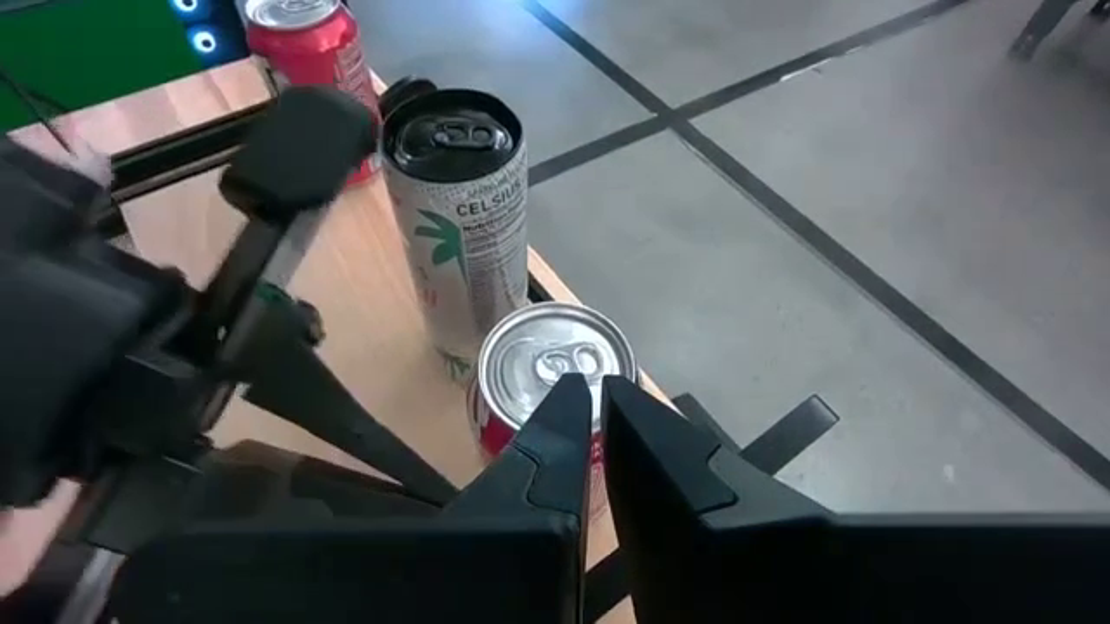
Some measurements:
true width of the silver can at column 458, row 205	5.0 cm
depth to the silver can at column 458, row 205	20.8 cm
distance the red can at column 519, row 370 to the silver can at column 458, row 205	6.5 cm
